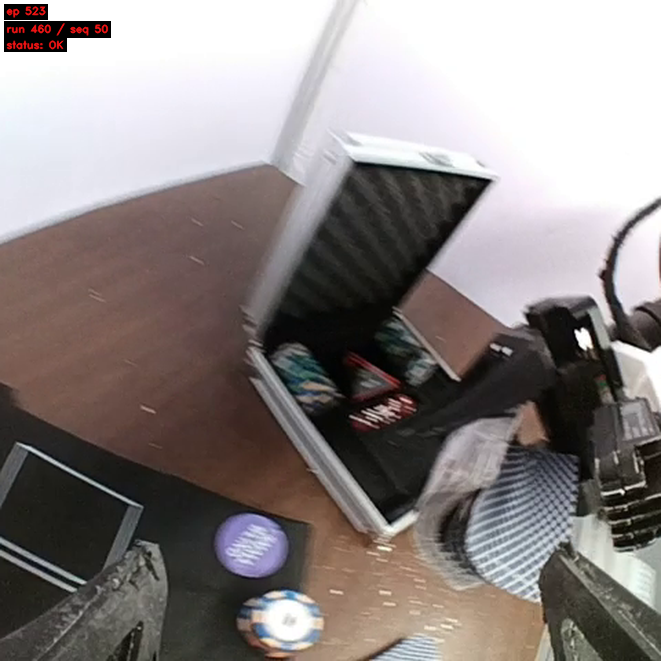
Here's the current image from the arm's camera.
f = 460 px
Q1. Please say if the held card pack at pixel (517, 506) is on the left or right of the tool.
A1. Right.

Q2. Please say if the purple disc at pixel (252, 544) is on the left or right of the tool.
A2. Left.

